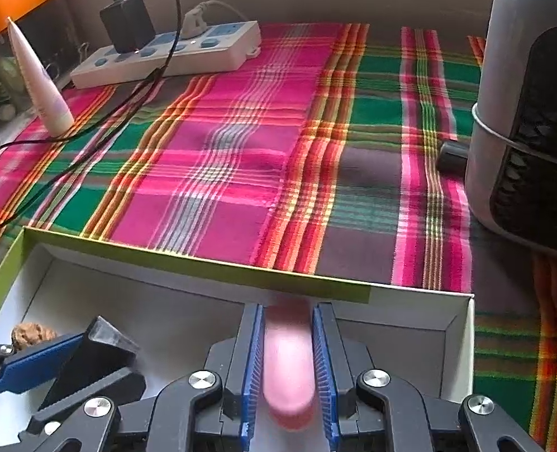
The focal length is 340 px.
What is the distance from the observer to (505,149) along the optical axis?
0.371 feet

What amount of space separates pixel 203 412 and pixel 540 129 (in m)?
0.14

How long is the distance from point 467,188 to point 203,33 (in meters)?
0.31

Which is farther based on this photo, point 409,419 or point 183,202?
point 183,202

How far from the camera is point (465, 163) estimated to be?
17.9 cm

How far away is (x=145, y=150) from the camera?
0.25 meters

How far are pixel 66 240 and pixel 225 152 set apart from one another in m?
0.12

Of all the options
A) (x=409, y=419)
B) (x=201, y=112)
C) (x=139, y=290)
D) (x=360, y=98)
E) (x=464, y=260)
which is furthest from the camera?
(x=201, y=112)

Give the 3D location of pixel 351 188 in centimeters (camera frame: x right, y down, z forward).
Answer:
(4.1, -2.1, 19.0)

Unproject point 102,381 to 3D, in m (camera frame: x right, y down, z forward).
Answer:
(-0.070, 0.062, 0.114)

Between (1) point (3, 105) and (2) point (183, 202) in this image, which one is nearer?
(2) point (183, 202)

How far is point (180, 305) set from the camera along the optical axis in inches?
6.35

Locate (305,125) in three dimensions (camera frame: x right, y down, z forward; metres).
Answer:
(0.019, -0.070, 0.233)

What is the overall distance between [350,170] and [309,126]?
5.4cm

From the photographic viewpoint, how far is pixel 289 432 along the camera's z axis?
0.392 ft

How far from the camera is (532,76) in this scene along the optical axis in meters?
0.09

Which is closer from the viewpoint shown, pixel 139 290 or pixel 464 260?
pixel 464 260

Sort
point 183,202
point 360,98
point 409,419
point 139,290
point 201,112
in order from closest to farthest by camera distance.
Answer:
point 409,419 → point 139,290 → point 183,202 → point 360,98 → point 201,112

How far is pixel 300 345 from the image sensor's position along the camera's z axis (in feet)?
0.39

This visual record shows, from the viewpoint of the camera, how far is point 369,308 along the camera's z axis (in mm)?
128

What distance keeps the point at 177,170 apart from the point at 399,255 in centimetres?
15.3

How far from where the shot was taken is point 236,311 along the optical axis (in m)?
0.15

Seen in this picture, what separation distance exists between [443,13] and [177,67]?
31.9cm
